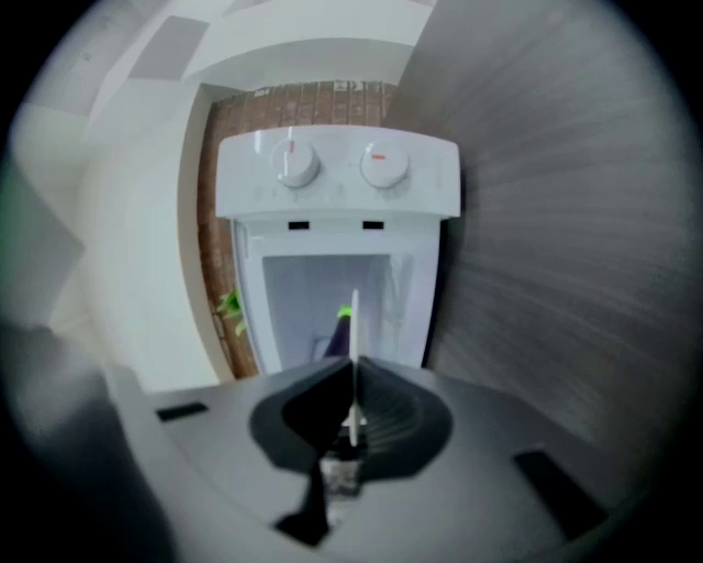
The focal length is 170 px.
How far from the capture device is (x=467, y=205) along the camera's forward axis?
0.15 m

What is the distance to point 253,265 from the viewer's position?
0.17m

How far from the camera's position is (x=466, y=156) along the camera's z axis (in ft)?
0.44

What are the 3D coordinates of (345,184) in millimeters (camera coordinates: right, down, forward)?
(-7, -81, 130)

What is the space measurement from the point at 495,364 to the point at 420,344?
0.379ft

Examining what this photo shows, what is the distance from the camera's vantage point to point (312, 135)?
115 millimetres

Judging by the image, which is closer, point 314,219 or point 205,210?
point 314,219

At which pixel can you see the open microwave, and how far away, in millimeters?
(336,181), 129 millimeters

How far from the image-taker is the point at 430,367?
222 millimetres

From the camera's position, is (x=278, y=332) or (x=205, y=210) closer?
(x=278, y=332)

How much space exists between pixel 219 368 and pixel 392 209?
84.9cm

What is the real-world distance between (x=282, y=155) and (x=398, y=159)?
0.298 ft

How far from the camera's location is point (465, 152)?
135 mm

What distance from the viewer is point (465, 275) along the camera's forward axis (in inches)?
6.31

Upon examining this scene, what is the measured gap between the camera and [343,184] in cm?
13.0

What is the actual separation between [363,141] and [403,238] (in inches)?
4.17

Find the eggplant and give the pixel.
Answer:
(336, 339)

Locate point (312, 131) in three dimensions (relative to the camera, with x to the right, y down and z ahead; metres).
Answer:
(-0.036, -0.128, 0.114)

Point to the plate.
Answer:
(355, 320)

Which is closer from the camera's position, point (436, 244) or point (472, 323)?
point (472, 323)
